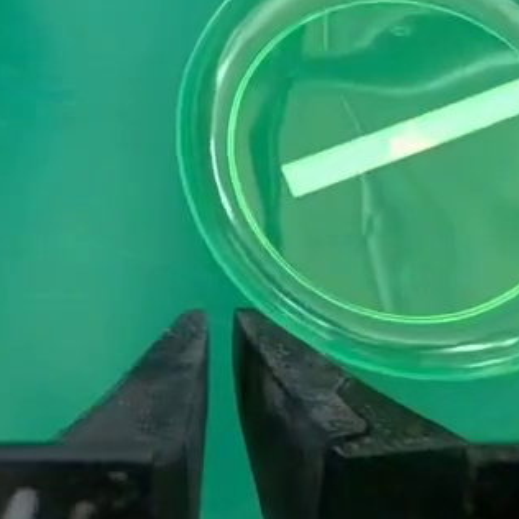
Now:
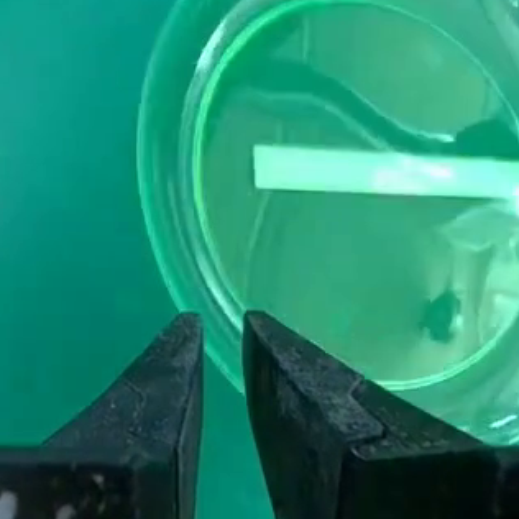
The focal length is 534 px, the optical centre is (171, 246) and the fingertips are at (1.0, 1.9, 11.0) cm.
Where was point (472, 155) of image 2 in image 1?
[473, 93]
